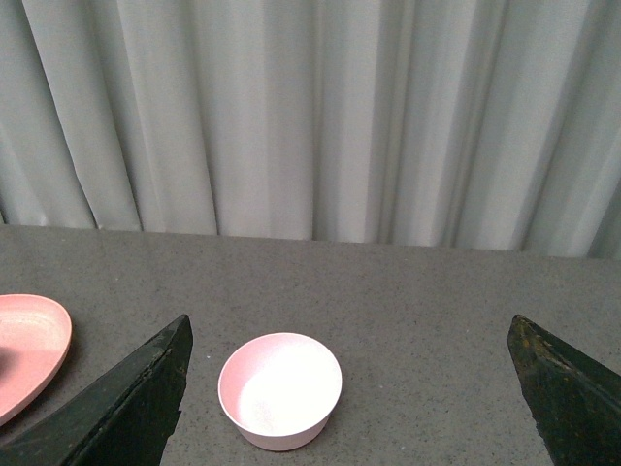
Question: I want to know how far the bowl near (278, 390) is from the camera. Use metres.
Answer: 0.424 m.

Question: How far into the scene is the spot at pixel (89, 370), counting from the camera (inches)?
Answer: 17.6 in.

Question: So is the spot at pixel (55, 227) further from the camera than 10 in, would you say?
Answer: Yes.

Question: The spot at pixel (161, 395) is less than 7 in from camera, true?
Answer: Yes.

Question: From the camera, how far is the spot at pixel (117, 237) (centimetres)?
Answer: 69.6 cm.

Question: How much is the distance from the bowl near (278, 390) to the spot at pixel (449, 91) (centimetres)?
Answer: 47.3 cm.

